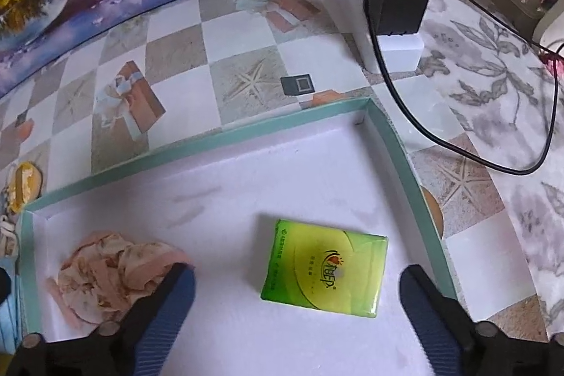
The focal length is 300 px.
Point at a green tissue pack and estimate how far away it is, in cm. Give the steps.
Location: (319, 266)
Edge pixels: (270, 258), (381, 278)
Span in the image = √((381 - 270)² + (278 - 258)²) = 113 px
True span ≈ 6.3 cm
Depth = focal length × true span / span in the image = 300 × 6.3 / 113 = 16.7 cm
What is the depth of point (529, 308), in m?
0.154
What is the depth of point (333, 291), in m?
0.154
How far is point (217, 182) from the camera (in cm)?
20.6
